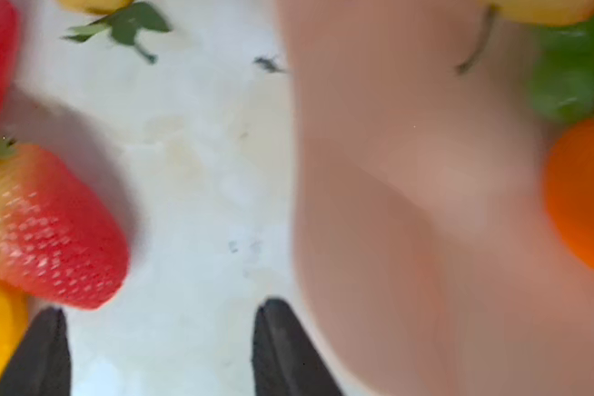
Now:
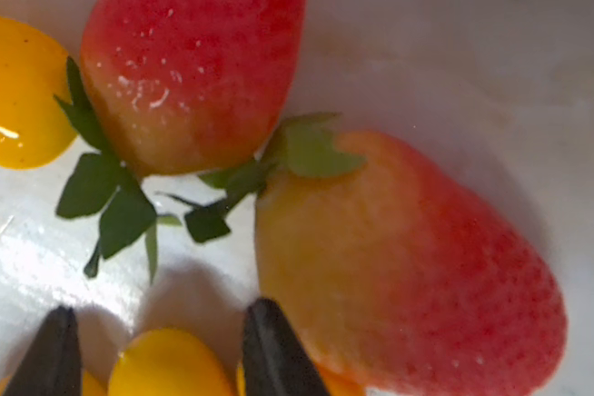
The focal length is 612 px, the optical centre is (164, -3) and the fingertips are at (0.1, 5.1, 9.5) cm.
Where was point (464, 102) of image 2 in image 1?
[103, 140]
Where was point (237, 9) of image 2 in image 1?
out of view
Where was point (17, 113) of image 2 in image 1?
out of view
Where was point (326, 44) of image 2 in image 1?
[33, 101]
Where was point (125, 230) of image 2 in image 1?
out of view
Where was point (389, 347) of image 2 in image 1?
[11, 254]
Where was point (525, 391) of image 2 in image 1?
[100, 299]
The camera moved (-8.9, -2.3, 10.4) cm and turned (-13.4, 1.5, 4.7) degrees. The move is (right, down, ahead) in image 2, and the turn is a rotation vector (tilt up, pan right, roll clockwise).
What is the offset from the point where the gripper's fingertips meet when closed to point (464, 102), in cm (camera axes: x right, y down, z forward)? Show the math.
Match in image 1: (103, 140)
Lens distortion: small
Without the rotation = (103, 140) rotated by (13.4, -1.5, -4.7) degrees = (94, 0)
Disparity in x = 94 - 464 = -370 px
Pixels from centre = 94 - 164 = -70 px
Depth = (focal length × move right - pixels from centre × move ahead) / disparity = (612 × (-8.9) - (-70) × 10.4) / (-370) = (-5446.8 - (-728)) / (-370) = -4718.8 / (-370) = 12.8 cm
Right of the camera = (x - centre x) × depth / focal length = (464 - 164) × 12.8 / 612 = 6.3 cm
Down from the camera = (y - centre y) × depth / focal length = (102 - (-3)) × 12.8 / 612 = 2.2 cm
Offset = (right, down, depth) - fingertips = (6.3, 2.2, 12.8) - (0.1, 5.1, 9.5) = (6.2, -2.9, 3.3) cm
Between the fingers? no
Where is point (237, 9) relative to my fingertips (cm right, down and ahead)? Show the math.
Match in image 1: out of view, so can't triangulate
Estimated depth ≈ 10.8 cm
Right of the camera = (x - centre x) × depth / focal length = (237 - 164) × 10.8 / 612 = 1.3 cm
Down from the camera = (y - centre y) × depth / focal length = (9 - (-3)) × 10.8 / 612 = 0.2 cm
Offset = (right, down, depth) - fingertips = (1.3, 0.2, 10.8) - (0.1, 5.1, 9.5) = (1.2, -4.9, 1.3) cm
Between the fingers? no
